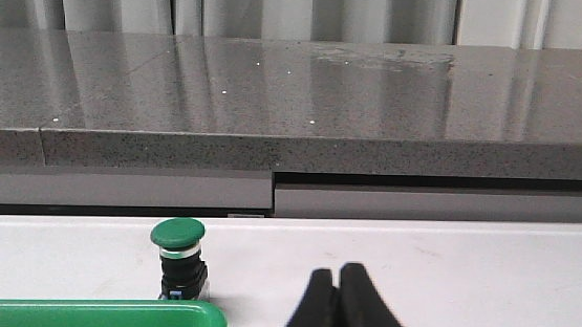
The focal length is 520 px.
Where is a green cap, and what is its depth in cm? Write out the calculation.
Pixel: (180, 232)
Opposite edges: (151, 239), (203, 226)
Size in pixels = √((203 − 151)² + (239 − 226)²) = 54 px
True size ≈ 3.8 cm
Depth = focal length × true size / size in pixels = 520 × 3.8 / 54 = 36.6 cm
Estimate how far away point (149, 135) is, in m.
0.518
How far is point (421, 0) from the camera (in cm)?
110.3
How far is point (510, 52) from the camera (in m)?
1.048
